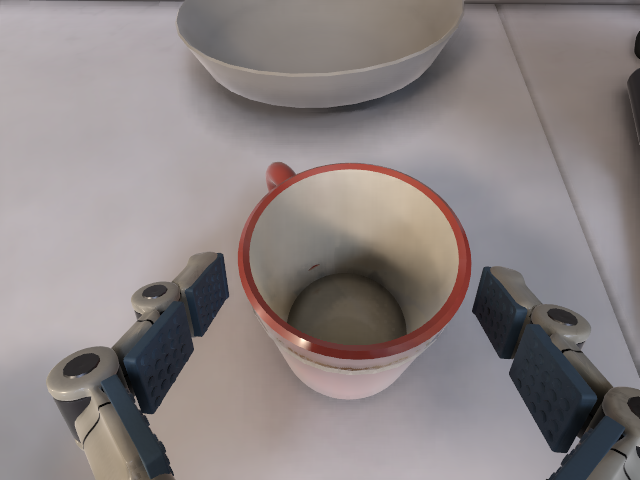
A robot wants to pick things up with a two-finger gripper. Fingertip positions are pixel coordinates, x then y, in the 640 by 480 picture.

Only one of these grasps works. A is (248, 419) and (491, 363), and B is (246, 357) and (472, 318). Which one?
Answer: B

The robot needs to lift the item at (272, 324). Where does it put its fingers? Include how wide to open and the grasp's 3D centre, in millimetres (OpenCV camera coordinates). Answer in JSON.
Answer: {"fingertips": [[268, 340], [423, 321]], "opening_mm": 90, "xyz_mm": [15, 53, 186]}

